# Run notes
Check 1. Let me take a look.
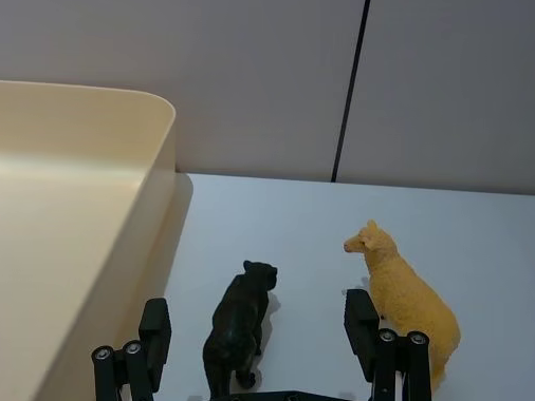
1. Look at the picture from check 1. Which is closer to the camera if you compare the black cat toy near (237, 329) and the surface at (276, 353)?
The black cat toy near (237, 329)
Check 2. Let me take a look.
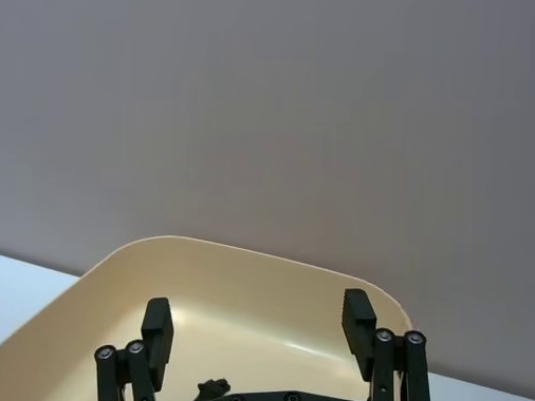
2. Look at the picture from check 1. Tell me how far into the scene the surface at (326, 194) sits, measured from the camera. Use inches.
15.8 inches
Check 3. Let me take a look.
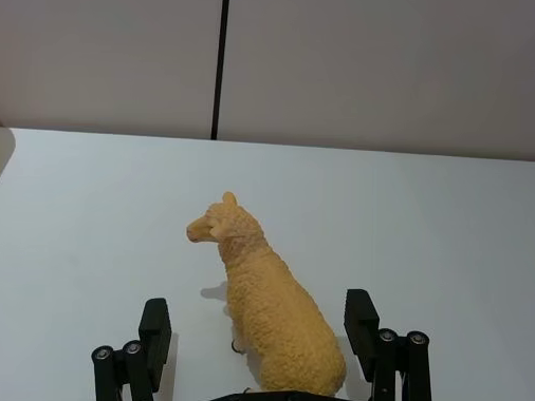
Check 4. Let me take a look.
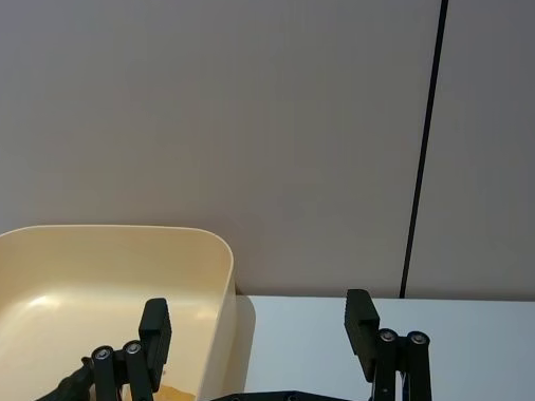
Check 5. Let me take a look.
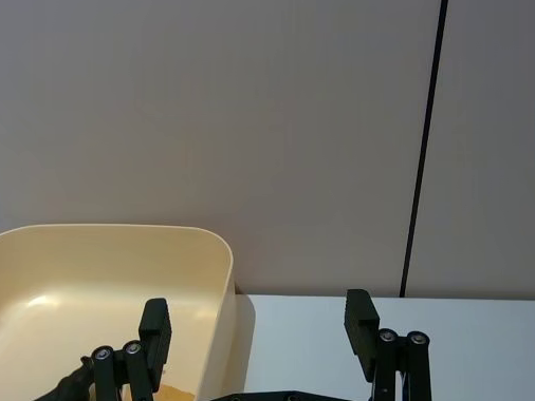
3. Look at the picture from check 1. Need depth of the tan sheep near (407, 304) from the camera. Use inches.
8.8 inches
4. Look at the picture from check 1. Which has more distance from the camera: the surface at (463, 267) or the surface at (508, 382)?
The surface at (463, 267)
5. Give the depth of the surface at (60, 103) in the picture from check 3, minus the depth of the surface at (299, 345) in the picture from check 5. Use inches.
-2.1 inches
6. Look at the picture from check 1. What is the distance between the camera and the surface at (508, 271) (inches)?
13.6 inches
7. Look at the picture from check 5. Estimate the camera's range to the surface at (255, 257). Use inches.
15.4 inches
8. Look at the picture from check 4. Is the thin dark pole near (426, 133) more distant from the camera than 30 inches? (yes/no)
No
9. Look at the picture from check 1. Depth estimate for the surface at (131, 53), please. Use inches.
14.0 inches
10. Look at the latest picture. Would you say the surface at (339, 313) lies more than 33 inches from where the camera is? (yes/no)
No
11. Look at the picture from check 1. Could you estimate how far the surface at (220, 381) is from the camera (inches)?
8.1 inches
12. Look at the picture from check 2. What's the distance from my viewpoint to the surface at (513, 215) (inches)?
11.2 inches
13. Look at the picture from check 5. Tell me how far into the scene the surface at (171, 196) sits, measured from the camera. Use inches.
14.3 inches
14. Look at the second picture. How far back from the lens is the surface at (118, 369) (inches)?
5.5 inches
